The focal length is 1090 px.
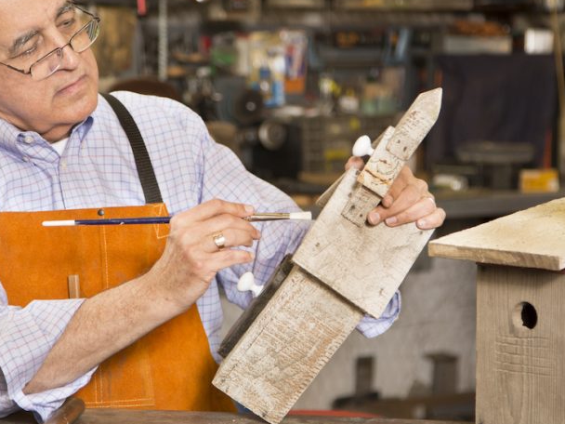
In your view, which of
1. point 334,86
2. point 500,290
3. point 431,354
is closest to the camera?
point 500,290

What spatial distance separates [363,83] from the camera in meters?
5.75

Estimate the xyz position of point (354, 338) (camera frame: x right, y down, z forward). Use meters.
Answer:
(0.29, 0.50, 4.38)

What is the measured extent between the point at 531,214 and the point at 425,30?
4177 mm

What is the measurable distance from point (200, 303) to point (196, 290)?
486 mm

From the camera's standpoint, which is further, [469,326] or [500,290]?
[469,326]

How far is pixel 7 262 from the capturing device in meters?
2.08

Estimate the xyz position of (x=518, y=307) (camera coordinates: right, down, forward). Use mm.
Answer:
(357, 144, 1679)

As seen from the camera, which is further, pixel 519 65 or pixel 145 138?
pixel 519 65

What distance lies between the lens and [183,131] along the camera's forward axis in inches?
92.1

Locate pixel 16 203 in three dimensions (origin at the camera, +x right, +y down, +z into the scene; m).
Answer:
(-0.53, -0.02, 2.16)

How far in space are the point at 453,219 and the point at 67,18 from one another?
9.05 ft

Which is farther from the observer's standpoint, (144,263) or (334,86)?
(334,86)

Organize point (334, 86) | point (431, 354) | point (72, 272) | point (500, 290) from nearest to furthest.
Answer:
1. point (500, 290)
2. point (72, 272)
3. point (431, 354)
4. point (334, 86)

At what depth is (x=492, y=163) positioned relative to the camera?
16.5 feet

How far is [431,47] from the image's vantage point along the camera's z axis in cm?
588

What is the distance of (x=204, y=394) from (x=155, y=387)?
110 millimetres

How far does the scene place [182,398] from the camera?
2.13m

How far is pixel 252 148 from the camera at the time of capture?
5.13 m

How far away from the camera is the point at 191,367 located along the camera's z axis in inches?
84.6

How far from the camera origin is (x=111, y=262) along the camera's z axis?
2.13 meters

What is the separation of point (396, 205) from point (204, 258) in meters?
0.32

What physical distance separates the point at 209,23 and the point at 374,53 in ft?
3.15
